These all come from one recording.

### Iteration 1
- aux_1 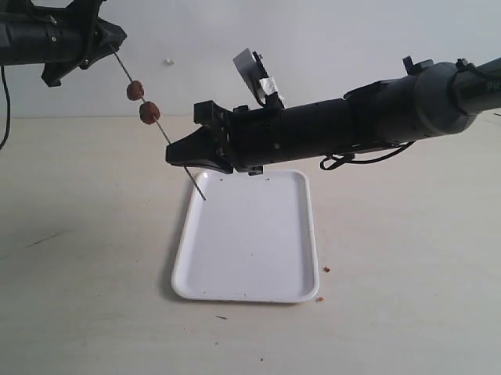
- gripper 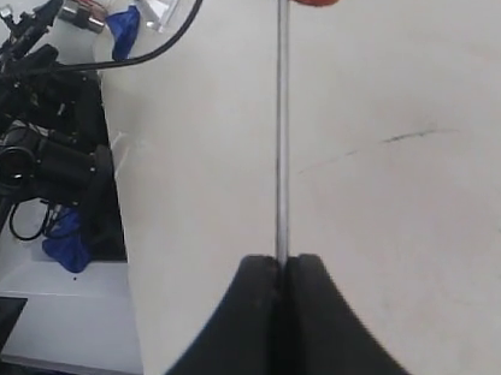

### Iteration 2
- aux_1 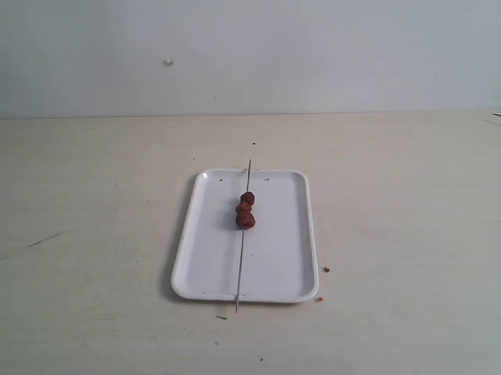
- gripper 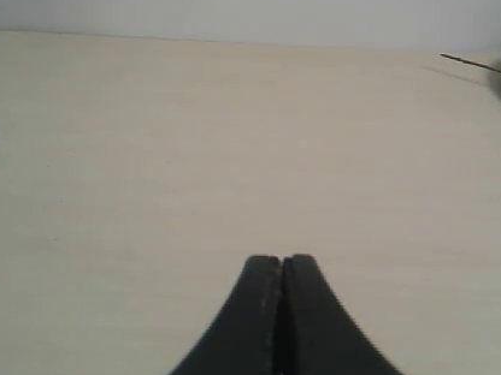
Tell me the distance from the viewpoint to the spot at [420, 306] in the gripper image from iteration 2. approx. 36.4 centimeters
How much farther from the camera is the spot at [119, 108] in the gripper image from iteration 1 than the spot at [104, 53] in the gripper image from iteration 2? 61.4 centimeters
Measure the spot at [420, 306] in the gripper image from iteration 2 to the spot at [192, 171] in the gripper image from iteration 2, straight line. approx. 19.6 centimeters
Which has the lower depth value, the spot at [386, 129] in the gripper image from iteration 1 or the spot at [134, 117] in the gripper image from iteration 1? the spot at [386, 129] in the gripper image from iteration 1
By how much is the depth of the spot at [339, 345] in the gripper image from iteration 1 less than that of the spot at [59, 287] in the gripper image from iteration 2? 28.2 centimeters
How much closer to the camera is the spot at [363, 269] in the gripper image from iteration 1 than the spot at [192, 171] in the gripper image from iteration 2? 8.4 centimeters
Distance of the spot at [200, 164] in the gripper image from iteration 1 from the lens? approx. 70.6 centimeters
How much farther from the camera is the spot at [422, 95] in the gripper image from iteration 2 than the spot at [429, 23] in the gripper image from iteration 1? 18.2 centimeters
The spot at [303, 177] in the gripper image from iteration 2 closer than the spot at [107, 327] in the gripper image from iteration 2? no
